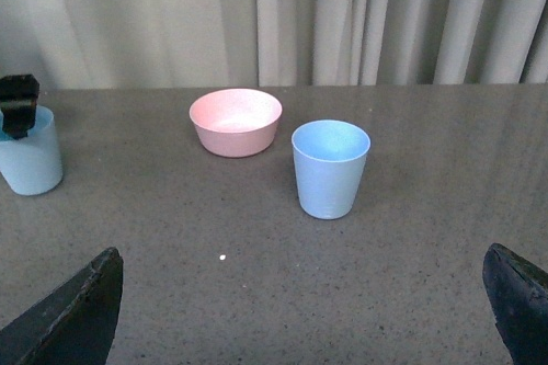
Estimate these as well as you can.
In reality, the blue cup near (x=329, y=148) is 2.6 in wide.
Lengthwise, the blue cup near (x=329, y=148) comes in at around 4.1 in.
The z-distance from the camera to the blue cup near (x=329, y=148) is 18.6 in.
